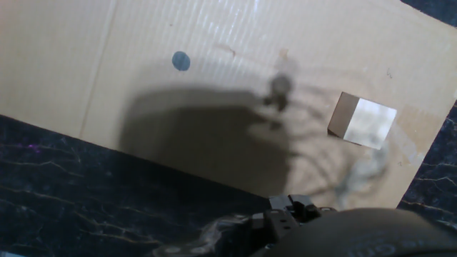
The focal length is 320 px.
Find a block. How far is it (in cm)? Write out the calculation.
Pixel: (362, 118)
Edge pixels: (334, 112), (388, 131)
Apparent span = √((388 − 334)² + (131 − 112)²) = 57 px
True span ≈ 6.6 cm
Depth = focal length × true span ÷ apparent span = 320 × 6.6 ÷ 57 = 37.1 cm
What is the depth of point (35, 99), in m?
0.380
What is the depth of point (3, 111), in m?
0.381
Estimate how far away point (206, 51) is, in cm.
38.2
